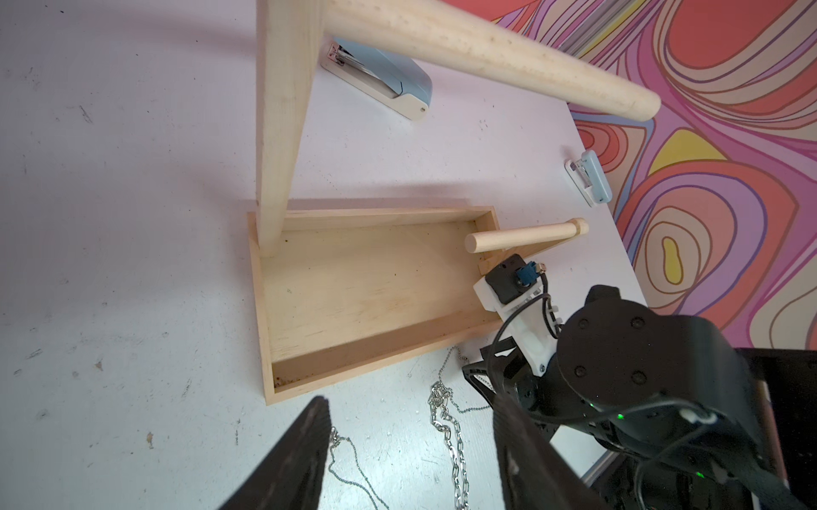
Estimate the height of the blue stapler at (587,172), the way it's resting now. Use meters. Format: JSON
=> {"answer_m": 0.049}
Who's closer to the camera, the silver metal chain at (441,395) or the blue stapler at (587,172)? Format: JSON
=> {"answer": "silver metal chain"}
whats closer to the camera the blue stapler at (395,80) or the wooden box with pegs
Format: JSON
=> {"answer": "wooden box with pegs"}
